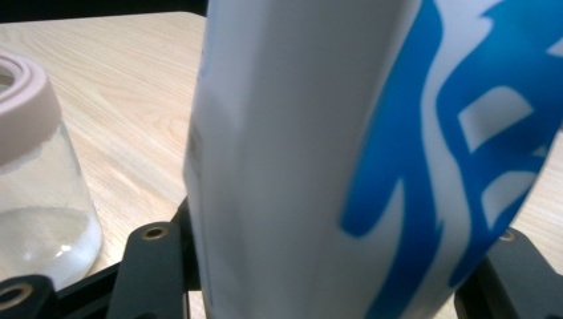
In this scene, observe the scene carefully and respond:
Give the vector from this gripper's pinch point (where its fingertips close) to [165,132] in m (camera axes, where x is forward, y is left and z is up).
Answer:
(0.146, 0.113, 0.031)

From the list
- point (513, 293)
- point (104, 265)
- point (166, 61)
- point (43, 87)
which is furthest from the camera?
point (166, 61)

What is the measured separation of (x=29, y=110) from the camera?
9.2cm

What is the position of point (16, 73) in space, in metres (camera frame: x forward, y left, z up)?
(0.105, 0.097, 0.031)

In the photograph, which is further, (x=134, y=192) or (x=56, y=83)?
(x=56, y=83)

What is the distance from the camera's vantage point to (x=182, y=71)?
38.3 centimetres

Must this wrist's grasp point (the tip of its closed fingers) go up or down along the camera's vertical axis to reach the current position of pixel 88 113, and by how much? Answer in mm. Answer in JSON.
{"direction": "up", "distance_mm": 49}

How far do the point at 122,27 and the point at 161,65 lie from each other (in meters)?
0.196

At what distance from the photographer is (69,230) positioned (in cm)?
12.5

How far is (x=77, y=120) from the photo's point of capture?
0.843ft

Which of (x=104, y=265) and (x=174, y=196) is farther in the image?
(x=174, y=196)

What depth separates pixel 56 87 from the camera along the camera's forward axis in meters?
0.301

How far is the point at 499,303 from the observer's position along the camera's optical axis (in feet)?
0.185

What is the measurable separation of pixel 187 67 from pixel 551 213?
0.427 meters

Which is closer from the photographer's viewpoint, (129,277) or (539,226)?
(129,277)

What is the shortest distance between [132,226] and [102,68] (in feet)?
0.891

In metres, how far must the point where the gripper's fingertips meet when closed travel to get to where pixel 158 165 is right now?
0.149

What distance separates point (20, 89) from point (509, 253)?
0.487 ft

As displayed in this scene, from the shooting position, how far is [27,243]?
0.109 m

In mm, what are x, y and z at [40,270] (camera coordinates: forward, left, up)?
(120, 101, -46)

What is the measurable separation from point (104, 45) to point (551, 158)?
1.965 feet

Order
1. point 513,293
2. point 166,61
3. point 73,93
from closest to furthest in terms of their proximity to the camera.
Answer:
point 513,293, point 73,93, point 166,61

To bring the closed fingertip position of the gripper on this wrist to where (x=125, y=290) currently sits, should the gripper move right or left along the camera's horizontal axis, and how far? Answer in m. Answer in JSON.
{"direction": "left", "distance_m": 0.040}

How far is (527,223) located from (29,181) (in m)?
0.314

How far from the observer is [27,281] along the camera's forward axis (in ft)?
0.202

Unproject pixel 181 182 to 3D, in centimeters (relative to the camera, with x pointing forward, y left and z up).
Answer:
(20.7, 7.2, -1.7)

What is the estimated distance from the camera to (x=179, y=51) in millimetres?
446
